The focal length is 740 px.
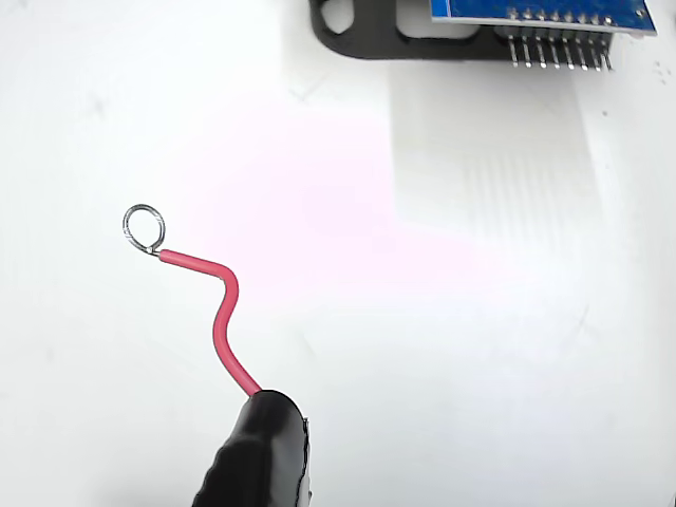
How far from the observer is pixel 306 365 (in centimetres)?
27.5

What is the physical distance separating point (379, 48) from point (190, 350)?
17.0 cm

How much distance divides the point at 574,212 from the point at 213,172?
15.9 centimetres

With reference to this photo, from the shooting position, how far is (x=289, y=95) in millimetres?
339

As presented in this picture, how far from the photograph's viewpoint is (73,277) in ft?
0.981

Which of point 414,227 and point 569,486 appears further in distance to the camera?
point 414,227

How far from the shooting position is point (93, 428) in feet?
0.872

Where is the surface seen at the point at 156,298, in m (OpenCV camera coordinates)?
(-0.083, 0.017, 0.292)

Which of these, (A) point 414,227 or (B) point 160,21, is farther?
(B) point 160,21

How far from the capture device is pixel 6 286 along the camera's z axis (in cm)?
29.9

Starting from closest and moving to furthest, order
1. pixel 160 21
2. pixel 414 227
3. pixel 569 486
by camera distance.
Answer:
pixel 569 486 → pixel 414 227 → pixel 160 21

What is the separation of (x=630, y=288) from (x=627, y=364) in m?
0.034

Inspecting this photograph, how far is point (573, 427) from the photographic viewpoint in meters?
0.257

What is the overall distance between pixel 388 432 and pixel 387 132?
136 millimetres

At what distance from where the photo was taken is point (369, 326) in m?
0.282

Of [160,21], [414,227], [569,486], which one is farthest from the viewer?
[160,21]

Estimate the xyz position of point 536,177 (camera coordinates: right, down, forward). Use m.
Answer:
(0.078, -0.034, 0.310)

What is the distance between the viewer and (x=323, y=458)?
0.844 ft

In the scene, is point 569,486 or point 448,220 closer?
point 569,486

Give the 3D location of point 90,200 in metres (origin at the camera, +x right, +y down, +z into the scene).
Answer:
(-0.125, -0.026, 0.318)

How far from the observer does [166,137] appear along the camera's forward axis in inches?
13.06

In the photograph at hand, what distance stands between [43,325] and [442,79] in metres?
0.217

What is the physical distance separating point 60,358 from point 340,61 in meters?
0.194
